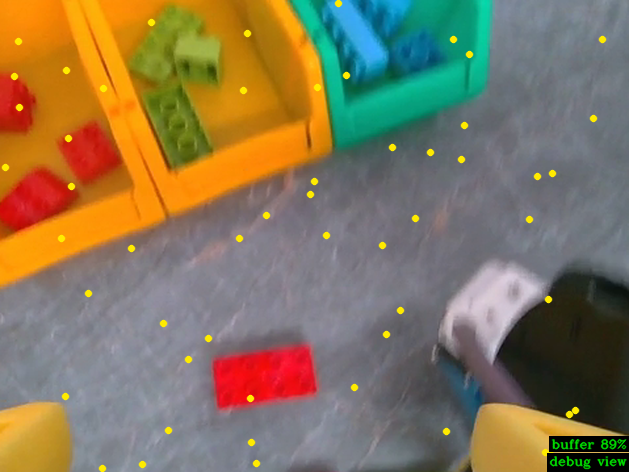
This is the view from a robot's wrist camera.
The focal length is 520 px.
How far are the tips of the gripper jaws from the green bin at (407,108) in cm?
~30.5cm
